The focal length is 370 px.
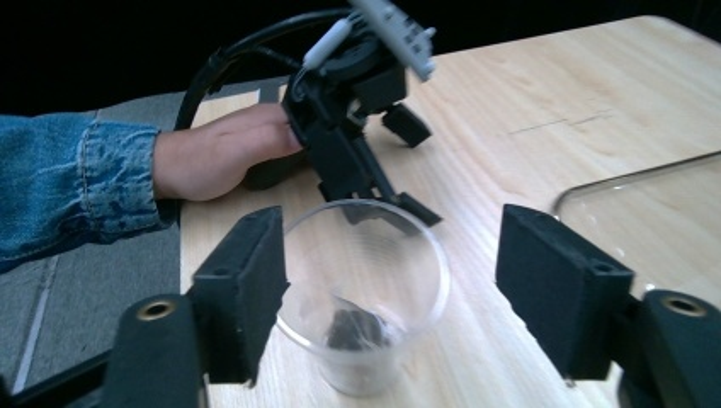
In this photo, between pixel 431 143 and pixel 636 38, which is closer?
pixel 431 143

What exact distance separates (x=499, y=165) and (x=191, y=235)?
25.1 cm

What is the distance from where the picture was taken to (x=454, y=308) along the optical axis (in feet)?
0.750

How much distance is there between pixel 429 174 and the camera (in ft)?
1.005

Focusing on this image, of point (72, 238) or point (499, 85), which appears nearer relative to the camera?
point (72, 238)

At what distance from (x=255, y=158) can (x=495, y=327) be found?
0.192 meters

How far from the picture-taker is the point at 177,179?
263mm

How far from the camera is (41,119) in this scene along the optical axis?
24.8cm

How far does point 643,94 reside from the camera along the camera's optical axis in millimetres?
370

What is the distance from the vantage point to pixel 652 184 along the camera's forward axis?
29.0cm

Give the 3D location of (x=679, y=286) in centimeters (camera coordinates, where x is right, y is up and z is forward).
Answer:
(20.2, -5.2, 23.3)

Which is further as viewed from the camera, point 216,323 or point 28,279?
point 28,279

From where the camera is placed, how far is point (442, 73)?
1.336 feet

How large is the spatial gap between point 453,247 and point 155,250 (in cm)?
105.8

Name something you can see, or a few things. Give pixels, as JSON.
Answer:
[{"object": "clear plastic cup", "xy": [366, 294]}]

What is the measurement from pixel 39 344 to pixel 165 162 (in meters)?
1.003

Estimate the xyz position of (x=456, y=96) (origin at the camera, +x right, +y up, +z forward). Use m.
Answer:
(0.099, 0.111, 0.379)

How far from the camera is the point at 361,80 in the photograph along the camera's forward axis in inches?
8.26
